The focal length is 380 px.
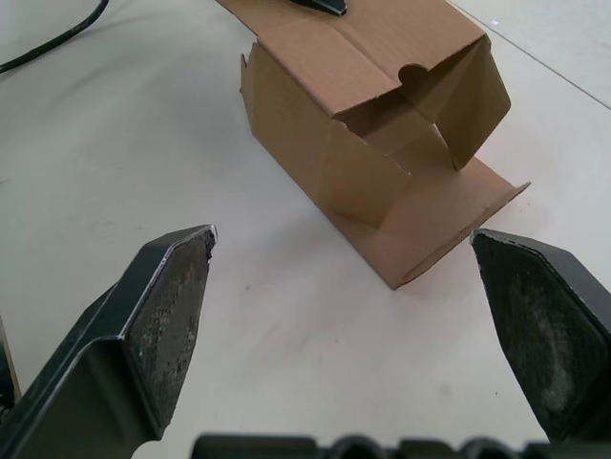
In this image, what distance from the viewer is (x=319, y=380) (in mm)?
167

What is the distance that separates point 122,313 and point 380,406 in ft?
0.431

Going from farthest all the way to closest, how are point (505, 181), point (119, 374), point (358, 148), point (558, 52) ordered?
point (558, 52) → point (505, 181) → point (358, 148) → point (119, 374)

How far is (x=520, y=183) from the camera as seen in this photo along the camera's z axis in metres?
0.227

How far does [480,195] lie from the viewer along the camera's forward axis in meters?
0.222

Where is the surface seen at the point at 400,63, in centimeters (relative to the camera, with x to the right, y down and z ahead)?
(4.7, -8.3, 18.8)

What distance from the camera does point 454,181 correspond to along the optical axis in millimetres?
228

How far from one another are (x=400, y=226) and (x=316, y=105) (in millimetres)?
83

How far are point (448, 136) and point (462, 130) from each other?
1.1cm

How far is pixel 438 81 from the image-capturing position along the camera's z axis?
0.230 m

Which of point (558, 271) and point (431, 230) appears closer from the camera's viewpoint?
point (558, 271)

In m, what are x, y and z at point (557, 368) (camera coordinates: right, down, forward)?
(0.046, 0.026, 0.068)

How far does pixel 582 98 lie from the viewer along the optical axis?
0.904ft

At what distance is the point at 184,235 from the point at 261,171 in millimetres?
146

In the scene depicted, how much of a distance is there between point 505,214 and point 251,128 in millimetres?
163

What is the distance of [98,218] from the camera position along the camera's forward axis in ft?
0.695

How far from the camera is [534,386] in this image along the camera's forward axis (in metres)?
0.074

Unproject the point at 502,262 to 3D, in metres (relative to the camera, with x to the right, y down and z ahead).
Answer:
(0.045, 0.008, 0.086)

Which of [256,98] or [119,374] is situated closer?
[119,374]

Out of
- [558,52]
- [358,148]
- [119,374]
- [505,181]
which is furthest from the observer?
[558,52]

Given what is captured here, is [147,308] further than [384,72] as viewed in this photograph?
No

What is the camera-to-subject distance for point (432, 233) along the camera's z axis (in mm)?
207
